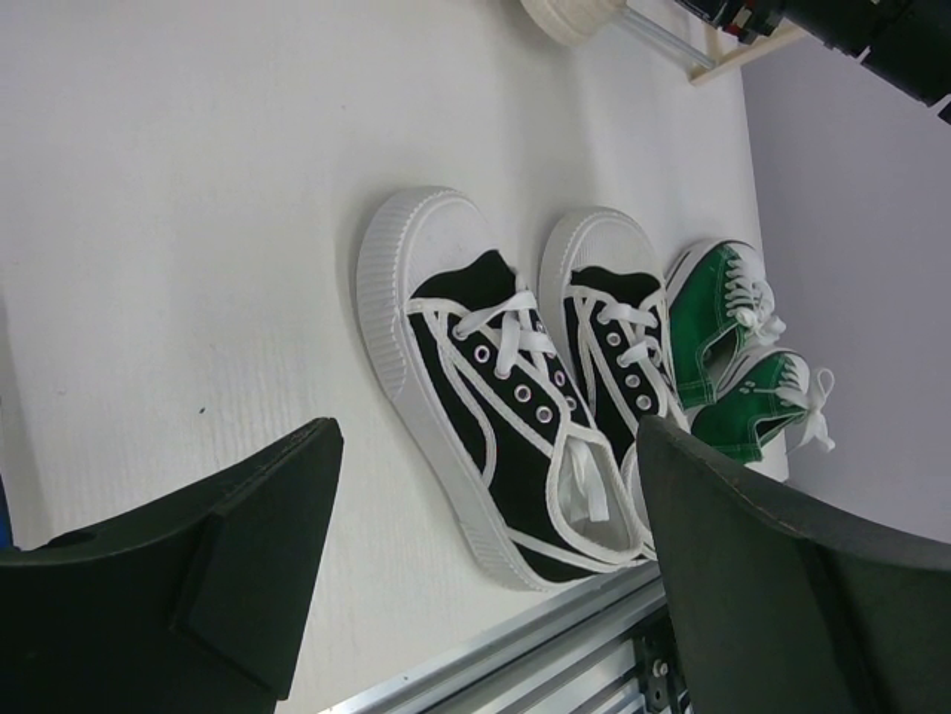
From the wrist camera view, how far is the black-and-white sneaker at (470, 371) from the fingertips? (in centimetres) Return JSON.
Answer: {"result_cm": 14.9}
